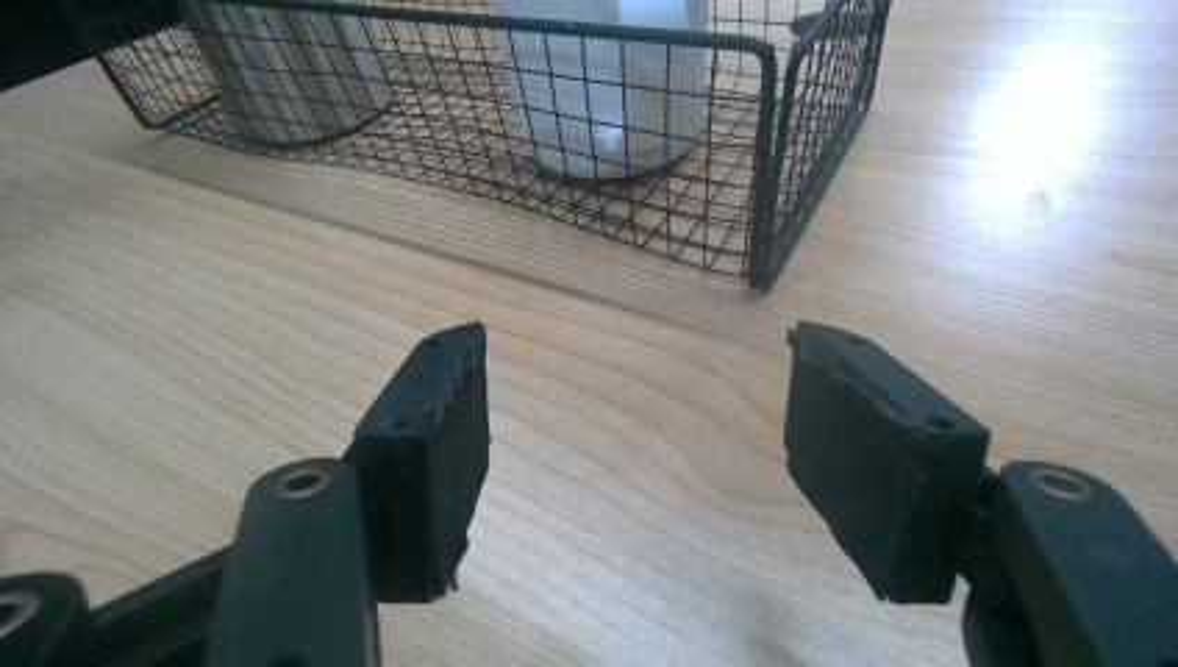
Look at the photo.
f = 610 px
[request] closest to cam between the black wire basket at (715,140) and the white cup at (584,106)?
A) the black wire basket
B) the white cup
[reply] B
